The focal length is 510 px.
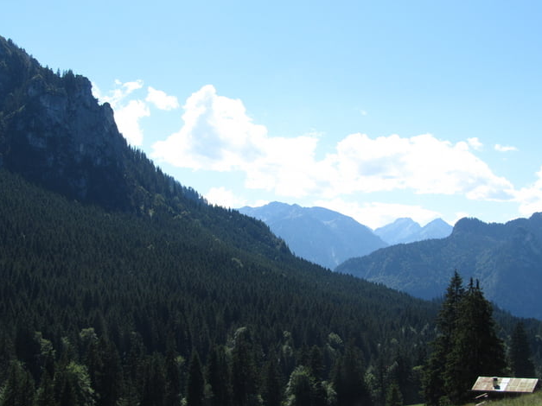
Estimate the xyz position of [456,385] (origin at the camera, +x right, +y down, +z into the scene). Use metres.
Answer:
(18.29, 18.02, 48.27)

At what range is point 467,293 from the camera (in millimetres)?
52311

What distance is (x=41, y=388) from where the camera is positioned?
76352 millimetres

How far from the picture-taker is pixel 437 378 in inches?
2238

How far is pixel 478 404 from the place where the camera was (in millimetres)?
34127

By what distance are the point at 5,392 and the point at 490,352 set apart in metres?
69.0

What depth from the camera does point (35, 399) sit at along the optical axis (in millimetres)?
74091

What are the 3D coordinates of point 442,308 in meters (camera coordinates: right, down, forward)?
(20.38, 12.68, 59.10)

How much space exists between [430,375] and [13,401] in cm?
6001

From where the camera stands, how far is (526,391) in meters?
40.7

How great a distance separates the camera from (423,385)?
60.1m

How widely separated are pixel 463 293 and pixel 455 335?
23.3ft

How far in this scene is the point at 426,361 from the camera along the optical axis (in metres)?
58.8

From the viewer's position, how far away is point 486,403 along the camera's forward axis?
32522 millimetres

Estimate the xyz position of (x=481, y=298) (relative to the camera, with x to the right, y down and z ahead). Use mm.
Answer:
(20586, 9381, 48472)
